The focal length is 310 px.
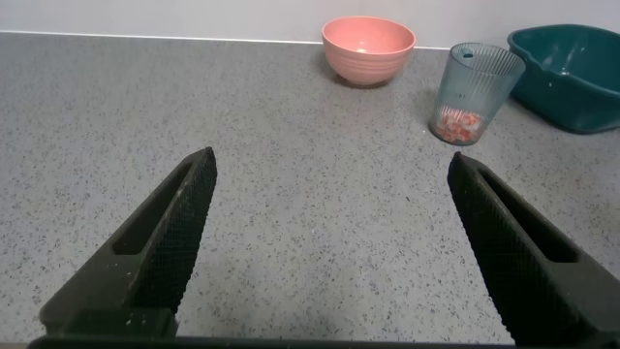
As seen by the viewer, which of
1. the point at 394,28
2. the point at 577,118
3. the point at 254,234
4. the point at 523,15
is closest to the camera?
the point at 254,234

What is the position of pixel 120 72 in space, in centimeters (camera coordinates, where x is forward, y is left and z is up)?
(53.0, 31.3, 17.3)

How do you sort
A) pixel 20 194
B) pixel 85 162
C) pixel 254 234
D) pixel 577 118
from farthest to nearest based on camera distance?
pixel 577 118
pixel 85 162
pixel 20 194
pixel 254 234

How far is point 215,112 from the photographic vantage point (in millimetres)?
457

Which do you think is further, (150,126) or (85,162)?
(150,126)

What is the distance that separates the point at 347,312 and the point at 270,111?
30.3 cm

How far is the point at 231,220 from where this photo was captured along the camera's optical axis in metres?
0.324

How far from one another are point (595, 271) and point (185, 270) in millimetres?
105

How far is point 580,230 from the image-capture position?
0.330 meters

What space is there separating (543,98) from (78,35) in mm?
840

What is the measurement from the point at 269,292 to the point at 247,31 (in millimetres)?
527

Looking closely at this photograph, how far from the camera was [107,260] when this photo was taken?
0.072 m

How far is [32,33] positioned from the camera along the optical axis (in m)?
0.627

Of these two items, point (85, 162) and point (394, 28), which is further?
point (394, 28)

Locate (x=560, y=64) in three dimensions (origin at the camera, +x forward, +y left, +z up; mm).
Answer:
(547, -453, 192)

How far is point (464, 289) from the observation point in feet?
0.921

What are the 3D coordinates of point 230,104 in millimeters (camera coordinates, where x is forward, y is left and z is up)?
(473, 112, 104)

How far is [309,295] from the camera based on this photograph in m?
0.272

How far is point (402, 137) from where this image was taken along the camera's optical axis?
0.431 m

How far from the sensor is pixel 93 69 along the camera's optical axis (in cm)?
53.5

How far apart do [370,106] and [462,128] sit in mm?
138

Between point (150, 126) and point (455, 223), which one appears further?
point (150, 126)

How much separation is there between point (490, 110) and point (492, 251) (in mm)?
344
